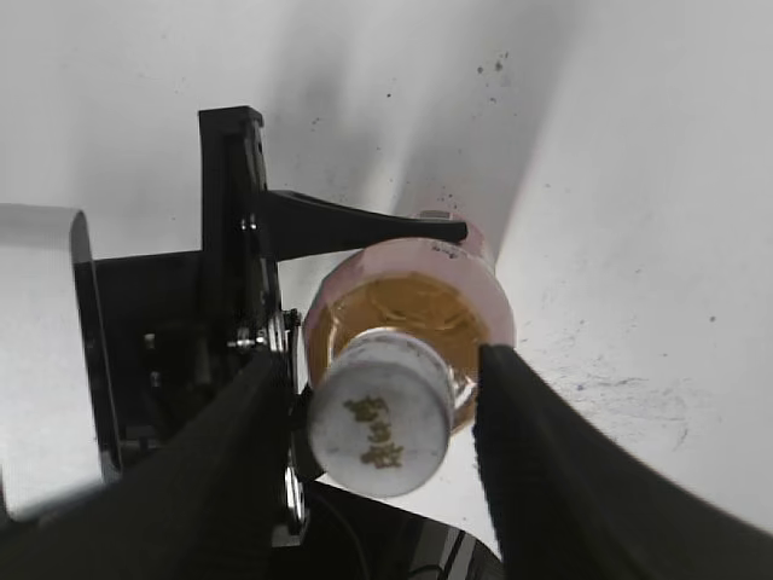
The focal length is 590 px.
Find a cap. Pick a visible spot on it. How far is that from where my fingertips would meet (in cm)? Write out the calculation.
Where the fingertips would meet: at (383, 391), depth: about 12.1 cm
Cap: at (381, 418), depth: about 11.6 cm
Forward = object depth - fingertip depth = 11.6 - 12.1 = -0.5 cm
Right of the fingertips: about -0.1 cm
Down from the fingertips: about 0.4 cm
Straight-line distance = sqrt(forward^2 + right^2 + down^2) = sqrt((-0.5)^2 + (-0.1)^2 + 0.4^2) = 0.6 cm
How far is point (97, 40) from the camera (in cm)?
33.7
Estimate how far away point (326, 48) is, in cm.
32.0
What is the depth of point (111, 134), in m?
0.347
